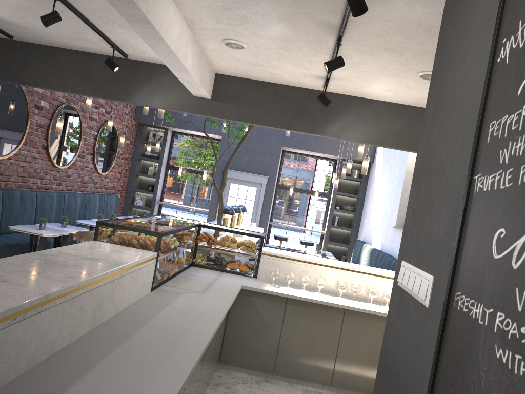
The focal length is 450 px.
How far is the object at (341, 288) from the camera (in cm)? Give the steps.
Edges: (341, 280), (341, 297)
Real size ≈ 17.1 cm
Apparent size = 297 - 280 = 17 px
Depth = focal length × real size / apparent size = 450 × 17.1 / 17 = 452.6 cm
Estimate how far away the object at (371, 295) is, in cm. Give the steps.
Edges: (371, 286), (371, 303)
Real size ≈ 16.8 cm
Apparent size = 303 - 286 = 17 px
Depth = focal length × real size / apparent size = 450 × 16.8 / 17 = 444.7 cm
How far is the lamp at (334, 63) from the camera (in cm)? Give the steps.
Edges: (324, 68), (343, 59)
Real size ≈ 15.9 cm
Apparent size = √((343 - 324)² + (68 - 59)²) = 21 px
Depth = focal length × real size / apparent size = 450 × 15.9 / 21 = 340.7 cm
